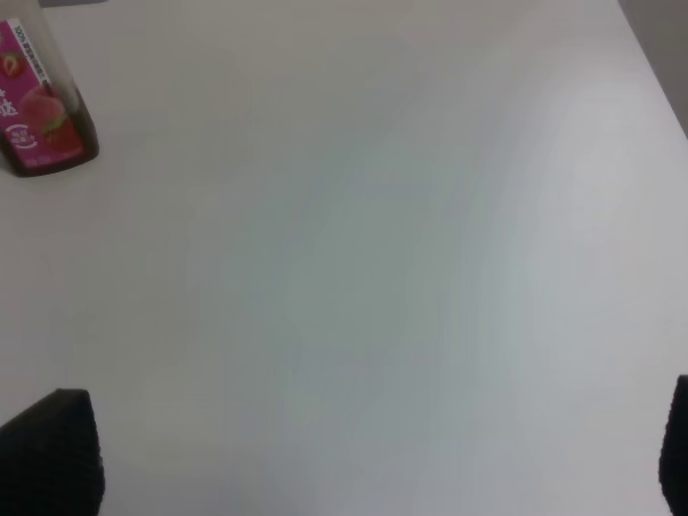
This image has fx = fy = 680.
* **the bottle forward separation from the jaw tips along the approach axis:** 35.3 centimeters
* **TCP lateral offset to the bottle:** left: 20.7 centimeters
